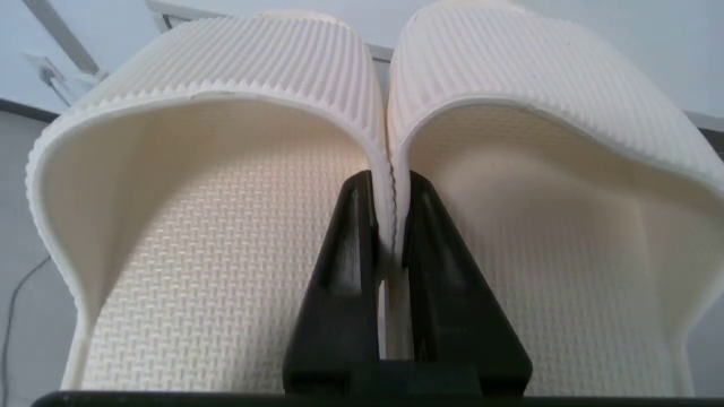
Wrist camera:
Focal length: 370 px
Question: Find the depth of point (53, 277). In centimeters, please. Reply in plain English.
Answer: From the viewpoint of this photo, point (53, 277) is 94.5 centimetres away.

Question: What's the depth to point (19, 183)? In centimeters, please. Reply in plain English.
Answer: As far as I can tell, point (19, 183) is 107.9 centimetres from the camera.

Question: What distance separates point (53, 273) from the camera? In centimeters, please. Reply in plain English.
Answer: Point (53, 273) is at a depth of 95.3 centimetres.

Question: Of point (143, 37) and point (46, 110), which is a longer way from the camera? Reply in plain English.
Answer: Looking at point (143, 37) and point (46, 110), the one further back is point (46, 110).

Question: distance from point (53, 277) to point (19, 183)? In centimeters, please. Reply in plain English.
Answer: Measured point to point, point (53, 277) and point (19, 183) are 35.2 centimetres apart.

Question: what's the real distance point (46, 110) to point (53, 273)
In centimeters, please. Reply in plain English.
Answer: As the crow flies, point (46, 110) to point (53, 273) is 44.2 centimetres.

